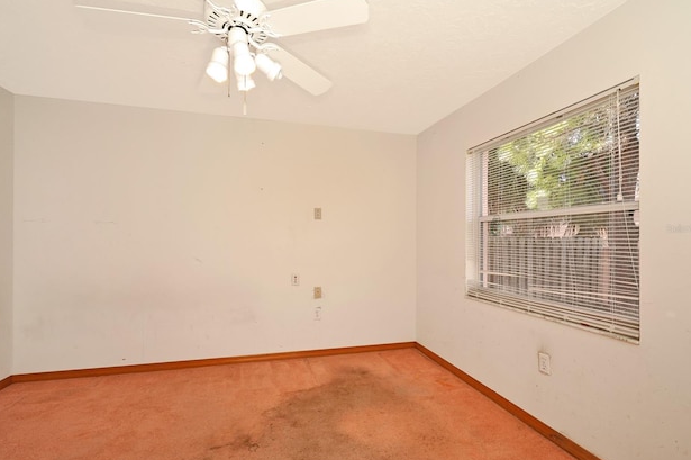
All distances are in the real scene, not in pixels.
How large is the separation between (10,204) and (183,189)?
4.40 ft

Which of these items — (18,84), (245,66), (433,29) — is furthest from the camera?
(18,84)

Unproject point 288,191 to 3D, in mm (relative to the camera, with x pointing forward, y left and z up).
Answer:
(3326, 601, 403)

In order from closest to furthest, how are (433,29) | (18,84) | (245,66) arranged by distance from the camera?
(245,66) < (433,29) < (18,84)

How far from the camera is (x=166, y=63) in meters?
2.22

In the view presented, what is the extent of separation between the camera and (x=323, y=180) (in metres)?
3.43

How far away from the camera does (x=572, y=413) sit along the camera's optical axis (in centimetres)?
184

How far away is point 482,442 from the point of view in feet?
6.37

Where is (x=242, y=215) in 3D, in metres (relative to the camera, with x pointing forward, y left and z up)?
(3.21, 1.05, 0.15)

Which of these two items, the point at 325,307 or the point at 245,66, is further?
the point at 325,307

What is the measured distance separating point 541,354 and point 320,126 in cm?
282

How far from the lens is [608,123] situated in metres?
1.71

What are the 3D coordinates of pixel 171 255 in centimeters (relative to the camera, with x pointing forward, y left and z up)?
(304, 167, -25)

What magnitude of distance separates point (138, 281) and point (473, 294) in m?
3.04

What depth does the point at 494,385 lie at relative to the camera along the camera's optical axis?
243 centimetres

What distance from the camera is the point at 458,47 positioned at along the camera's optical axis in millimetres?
1975

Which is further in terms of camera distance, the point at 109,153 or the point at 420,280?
the point at 420,280

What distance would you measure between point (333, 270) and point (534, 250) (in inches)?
76.4

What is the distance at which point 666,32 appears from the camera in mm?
1429

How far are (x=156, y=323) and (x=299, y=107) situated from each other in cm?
242

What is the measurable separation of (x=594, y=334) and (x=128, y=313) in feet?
11.8

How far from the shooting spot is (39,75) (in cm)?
241

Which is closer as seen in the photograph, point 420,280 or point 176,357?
point 176,357
